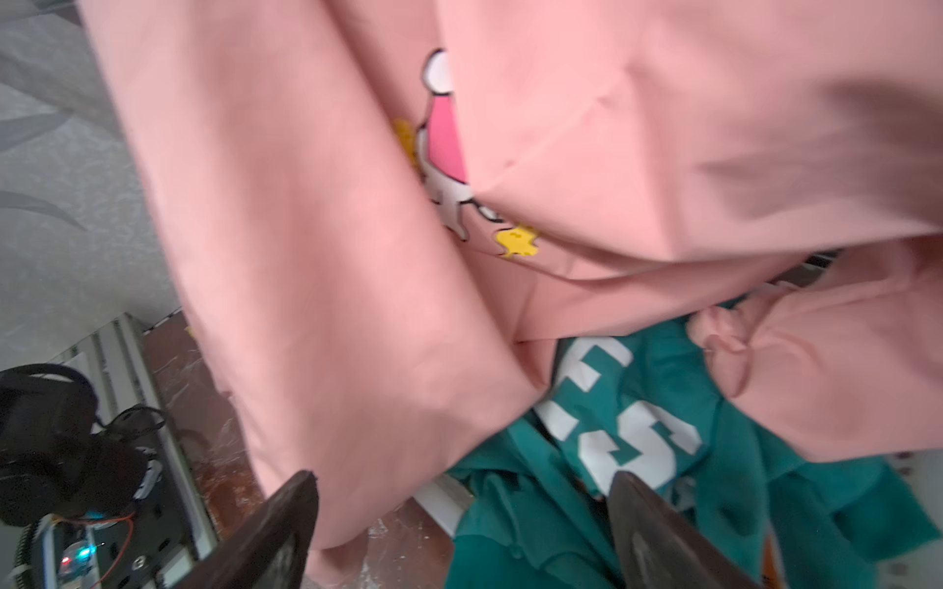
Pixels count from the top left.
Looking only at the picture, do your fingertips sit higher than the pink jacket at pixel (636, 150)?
No.
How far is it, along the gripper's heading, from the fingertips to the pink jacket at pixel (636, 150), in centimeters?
4.4 cm from the fingertips.
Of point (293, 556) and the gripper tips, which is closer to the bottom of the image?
Point (293, 556) is nearer the bottom of the image than the gripper tips.
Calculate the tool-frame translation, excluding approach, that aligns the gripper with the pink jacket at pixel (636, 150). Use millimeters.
You'd move 51 mm to the right and 80 mm up.
